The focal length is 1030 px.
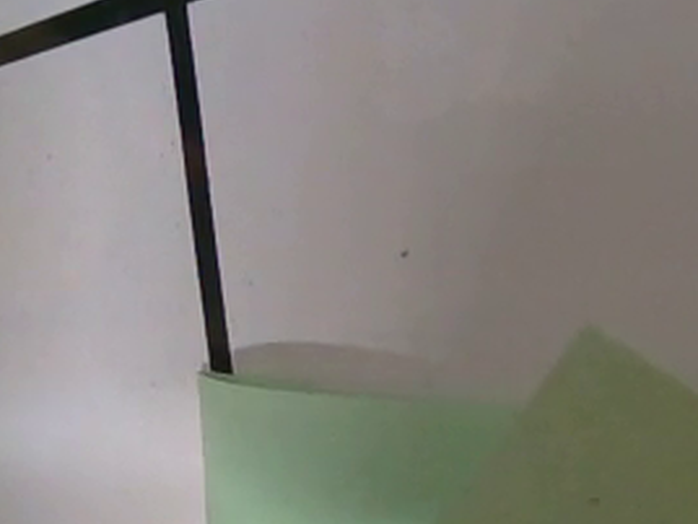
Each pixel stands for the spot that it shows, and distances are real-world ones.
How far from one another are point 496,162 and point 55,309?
0.250ft

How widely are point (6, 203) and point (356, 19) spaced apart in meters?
0.07

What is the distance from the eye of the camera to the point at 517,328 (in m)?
0.10

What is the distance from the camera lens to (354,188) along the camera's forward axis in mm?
111

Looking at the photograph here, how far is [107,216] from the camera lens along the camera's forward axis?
0.452 ft

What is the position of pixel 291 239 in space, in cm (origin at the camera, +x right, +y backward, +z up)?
(-0.6, -11.7, 0.2)

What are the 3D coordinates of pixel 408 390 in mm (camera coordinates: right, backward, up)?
(6, -108, -14)

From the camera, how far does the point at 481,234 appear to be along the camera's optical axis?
0.10 meters

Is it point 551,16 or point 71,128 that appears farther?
point 71,128

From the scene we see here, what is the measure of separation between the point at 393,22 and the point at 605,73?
0.079ft

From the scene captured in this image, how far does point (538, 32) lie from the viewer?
9.5cm

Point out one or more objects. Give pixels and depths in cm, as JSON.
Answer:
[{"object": "white tiled table", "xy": [600, 63], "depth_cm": 9.1}]

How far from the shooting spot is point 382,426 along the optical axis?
0.364 ft

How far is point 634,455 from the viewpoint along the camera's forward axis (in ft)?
0.29

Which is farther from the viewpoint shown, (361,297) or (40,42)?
(40,42)

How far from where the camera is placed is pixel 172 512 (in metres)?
0.14

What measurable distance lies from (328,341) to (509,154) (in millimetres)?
31

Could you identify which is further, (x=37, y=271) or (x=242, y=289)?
(x=37, y=271)
